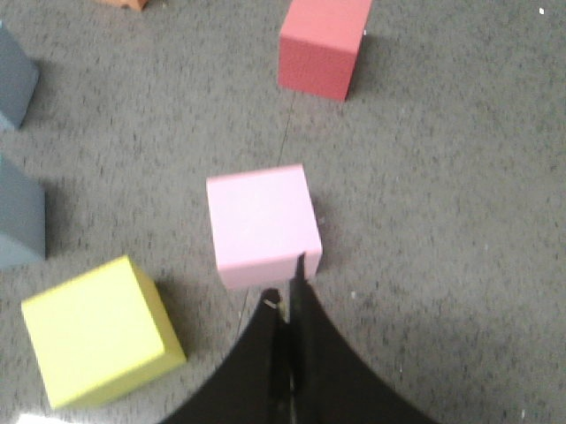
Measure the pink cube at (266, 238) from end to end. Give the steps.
Physical size ~ 7.5 cm
Opposite edges: (256, 171), (273, 281)
Size in the image = sqrt((273 - 256)**2 + (281 - 171)**2) = 111 px
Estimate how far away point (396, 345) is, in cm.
29.1
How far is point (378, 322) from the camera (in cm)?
29.7
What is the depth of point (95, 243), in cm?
31.5
